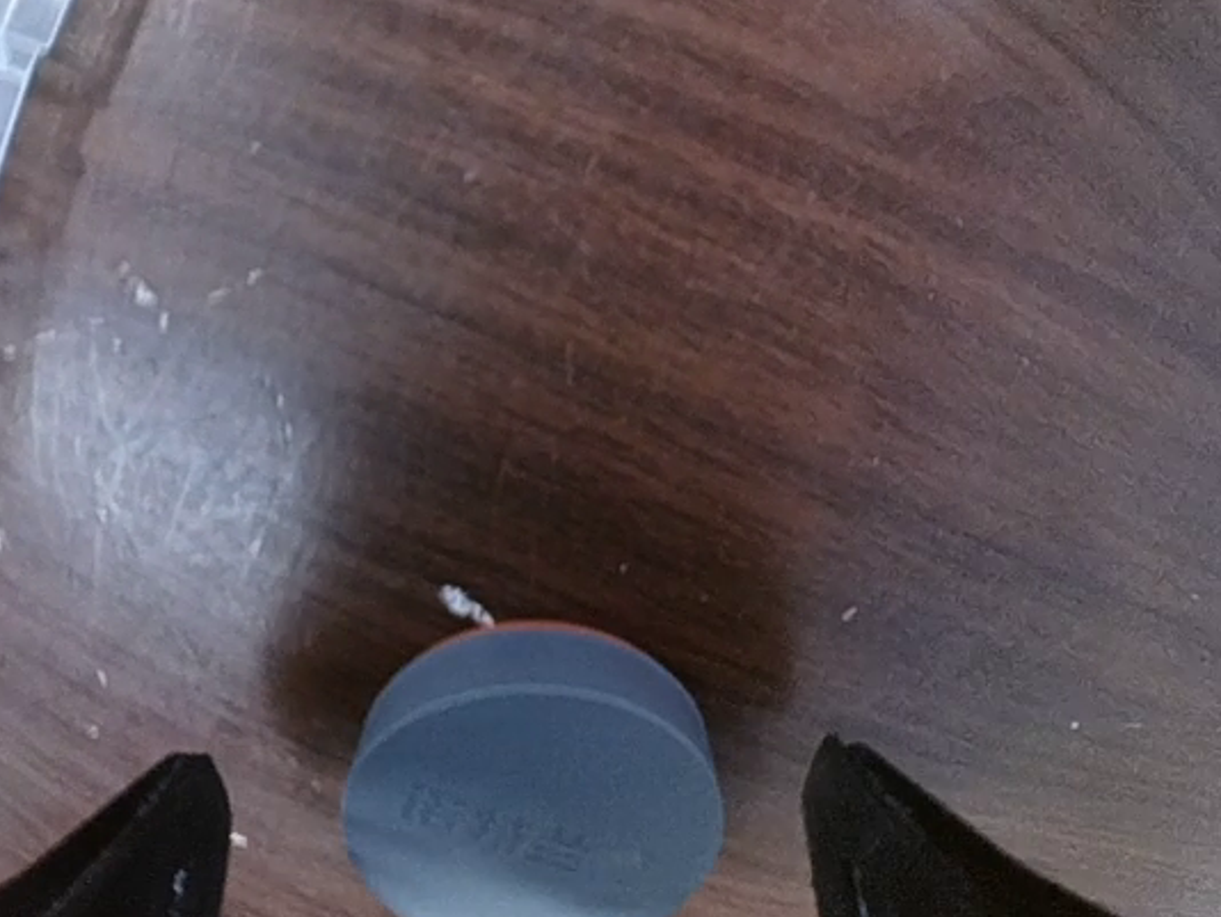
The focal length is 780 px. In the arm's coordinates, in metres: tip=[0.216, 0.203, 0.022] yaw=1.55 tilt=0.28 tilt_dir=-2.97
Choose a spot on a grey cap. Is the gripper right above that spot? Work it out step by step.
Grey cap: at (531, 787)
Going straight down, the gripper lands at: (517, 802)
Offset right in the picture ≈ 0.002 m
Offset up in the picture ≈ 0.005 m
Picture right, in the arm's axes = (cos(yaw), sin(yaw)) = (cos(1.55), sin(1.55)) = (0.021, 1.000)
Picture up, in the arm's axes = (-sin(yaw), cos(yaw)) = (-1.000, 0.021)
Move = offset right × picture right + offset up × picture up = 0.002 × (0.021, 1.000) + 0.005 × (-1.000, 0.021) = (-0.005, 0.002) m
Goal = tip + move = (0.216, 0.203) + (-0.005, 0.002) = (0.211, 0.205) m
Length of the move = √((-0.005)² + 0.002²) = 0.005 m
Lined up (within 0.02 m)? 0.005 < 0.02, so yes
